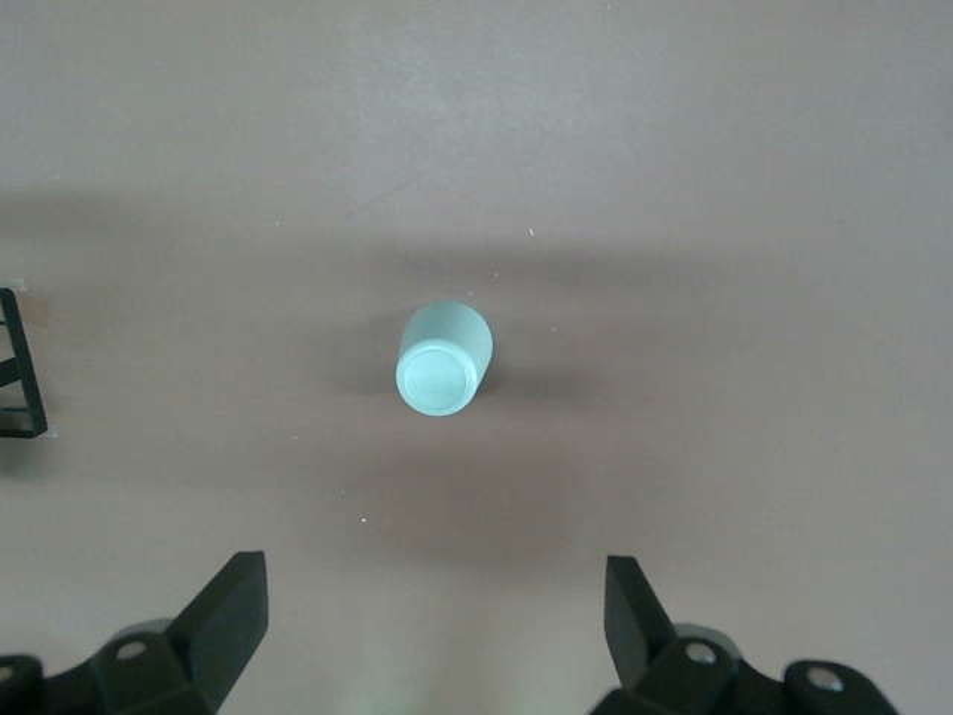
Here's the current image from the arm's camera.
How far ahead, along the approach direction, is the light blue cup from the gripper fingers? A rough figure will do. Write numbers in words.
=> twenty-four centimetres
